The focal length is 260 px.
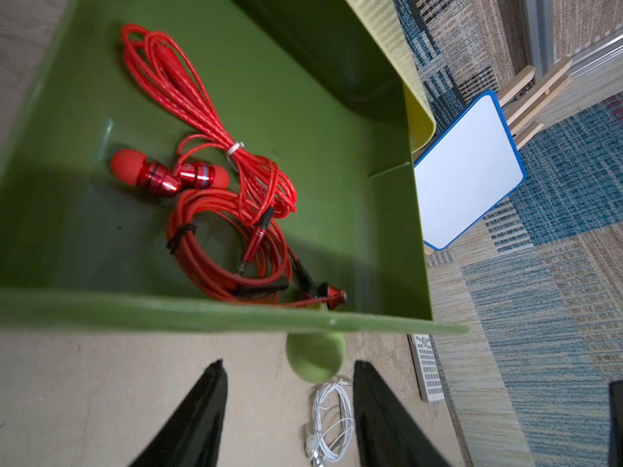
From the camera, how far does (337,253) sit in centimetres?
17.1

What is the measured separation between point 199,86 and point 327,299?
0.12 meters

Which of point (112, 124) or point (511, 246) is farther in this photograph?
point (511, 246)

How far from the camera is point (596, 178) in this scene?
0.54 m

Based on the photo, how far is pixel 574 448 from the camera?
512 mm

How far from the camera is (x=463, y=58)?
51.3 cm

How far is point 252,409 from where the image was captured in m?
0.25

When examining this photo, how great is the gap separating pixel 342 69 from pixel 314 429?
329mm

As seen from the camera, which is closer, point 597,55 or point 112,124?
point 112,124

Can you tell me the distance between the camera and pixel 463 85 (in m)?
0.57

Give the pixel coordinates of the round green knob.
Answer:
[315, 358]

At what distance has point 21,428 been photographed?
0.14 meters

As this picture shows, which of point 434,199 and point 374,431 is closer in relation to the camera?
point 374,431

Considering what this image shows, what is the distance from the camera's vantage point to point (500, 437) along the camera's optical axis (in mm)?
575

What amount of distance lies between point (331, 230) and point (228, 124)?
8.5cm

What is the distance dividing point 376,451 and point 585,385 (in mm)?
671

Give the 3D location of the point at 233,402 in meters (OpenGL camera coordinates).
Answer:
(-0.072, -0.144, -0.236)

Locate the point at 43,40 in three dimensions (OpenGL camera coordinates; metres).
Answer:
(-0.243, 0.164, -0.213)
